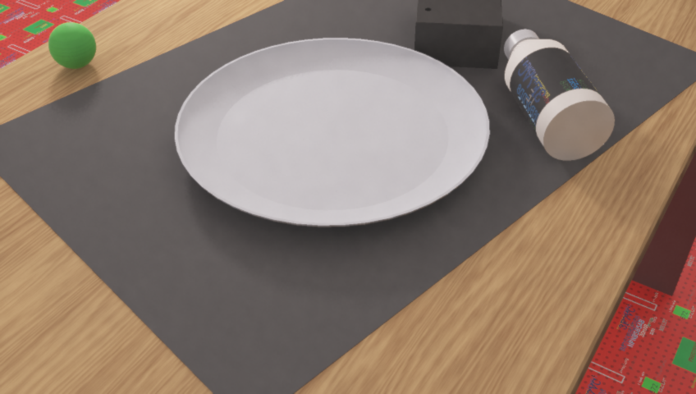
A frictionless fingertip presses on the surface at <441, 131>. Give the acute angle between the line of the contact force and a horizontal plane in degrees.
approximately 90°
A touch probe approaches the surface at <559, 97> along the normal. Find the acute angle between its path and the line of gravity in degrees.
approximately 31°
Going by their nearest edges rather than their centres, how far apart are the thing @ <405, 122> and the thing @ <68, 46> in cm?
approximately 11 cm
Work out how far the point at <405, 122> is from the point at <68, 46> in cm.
approximately 30 cm
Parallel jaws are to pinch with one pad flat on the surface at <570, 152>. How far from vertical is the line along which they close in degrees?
approximately 90°
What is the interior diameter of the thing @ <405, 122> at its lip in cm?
approximately 24 cm
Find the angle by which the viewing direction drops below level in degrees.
approximately 42°
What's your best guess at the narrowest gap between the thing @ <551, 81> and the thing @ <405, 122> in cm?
approximately 3 cm
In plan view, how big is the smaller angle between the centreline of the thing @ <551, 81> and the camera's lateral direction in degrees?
approximately 80°
